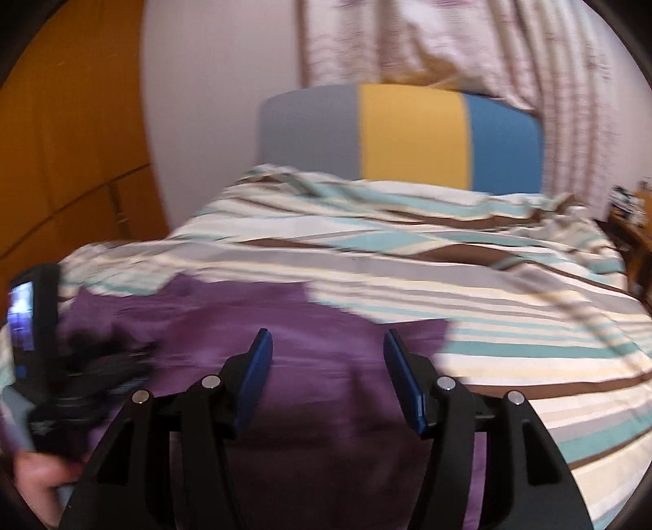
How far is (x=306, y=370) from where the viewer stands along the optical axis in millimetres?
153

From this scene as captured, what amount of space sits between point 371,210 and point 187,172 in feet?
3.750

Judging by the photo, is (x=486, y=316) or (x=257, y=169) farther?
(x=257, y=169)

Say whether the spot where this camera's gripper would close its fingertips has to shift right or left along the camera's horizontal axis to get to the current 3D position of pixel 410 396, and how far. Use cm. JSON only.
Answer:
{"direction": "right", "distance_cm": 2.8}

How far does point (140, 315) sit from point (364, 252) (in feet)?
0.991

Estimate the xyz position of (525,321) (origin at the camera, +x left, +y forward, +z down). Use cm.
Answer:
(-22.9, 21.8, 5.6)

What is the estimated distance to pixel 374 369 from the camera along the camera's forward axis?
0.517ft

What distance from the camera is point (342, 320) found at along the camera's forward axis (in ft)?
0.653

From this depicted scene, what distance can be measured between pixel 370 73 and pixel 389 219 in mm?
660

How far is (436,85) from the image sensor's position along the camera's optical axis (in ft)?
2.177

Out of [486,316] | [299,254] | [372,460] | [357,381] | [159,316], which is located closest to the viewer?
[372,460]

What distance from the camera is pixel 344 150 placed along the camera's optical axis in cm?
73.9

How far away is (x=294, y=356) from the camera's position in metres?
0.161

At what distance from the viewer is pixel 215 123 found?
1.023 meters

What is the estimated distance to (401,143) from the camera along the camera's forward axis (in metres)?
0.699

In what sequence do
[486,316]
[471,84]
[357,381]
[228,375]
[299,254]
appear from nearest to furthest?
[228,375] → [357,381] → [486,316] → [299,254] → [471,84]

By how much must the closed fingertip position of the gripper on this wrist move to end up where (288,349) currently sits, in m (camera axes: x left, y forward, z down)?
(0.027, 0.035, 0.016)

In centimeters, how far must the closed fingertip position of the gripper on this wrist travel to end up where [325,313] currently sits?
7.6

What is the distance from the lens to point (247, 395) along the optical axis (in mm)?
77

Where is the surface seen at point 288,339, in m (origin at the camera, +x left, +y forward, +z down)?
(0.026, 0.171, 0.047)

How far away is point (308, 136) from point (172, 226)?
1210mm

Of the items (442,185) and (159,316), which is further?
(442,185)

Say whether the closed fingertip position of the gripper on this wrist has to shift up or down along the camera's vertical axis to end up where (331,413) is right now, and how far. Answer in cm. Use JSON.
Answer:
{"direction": "down", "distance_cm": 4.3}

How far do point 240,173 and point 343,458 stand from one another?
130.5 centimetres

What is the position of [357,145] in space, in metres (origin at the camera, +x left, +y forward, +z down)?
(-0.099, 0.727, -0.405)

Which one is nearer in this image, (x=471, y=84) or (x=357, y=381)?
(x=357, y=381)

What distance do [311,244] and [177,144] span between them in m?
1.271
